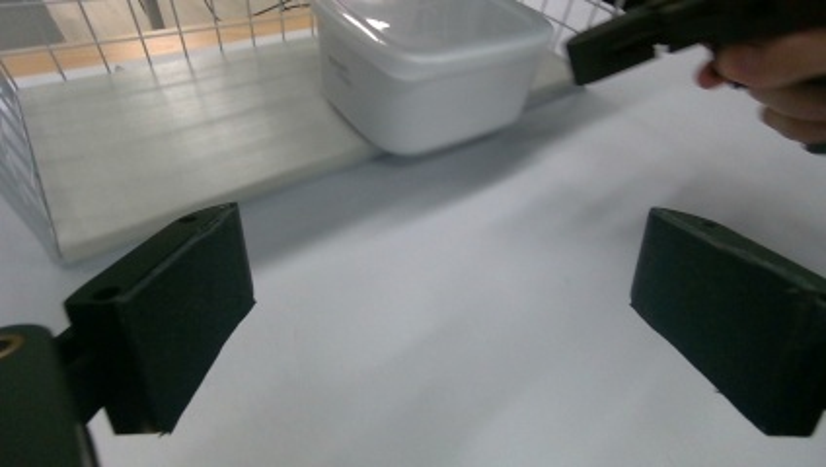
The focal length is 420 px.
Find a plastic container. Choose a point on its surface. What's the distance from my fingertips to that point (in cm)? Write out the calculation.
Where the fingertips would meet: pixel (450, 241), depth: about 11.2 cm
Plastic container: pixel (431, 61), depth: about 20.6 cm
Forward = object depth - fingertip depth = 20.6 - 11.2 = 9.4 cm
Right of the fingertips: about -0.1 cm
Down from the fingertips: about -8.6 cm
Straight-line distance = sqrt(forward^2 + right^2 + down^2) = sqrt(9.4^2 + (-0.1)^2 + (-8.6)^2) = 12.7 cm
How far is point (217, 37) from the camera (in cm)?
33.2
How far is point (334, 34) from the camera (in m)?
0.231
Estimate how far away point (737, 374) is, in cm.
7.2
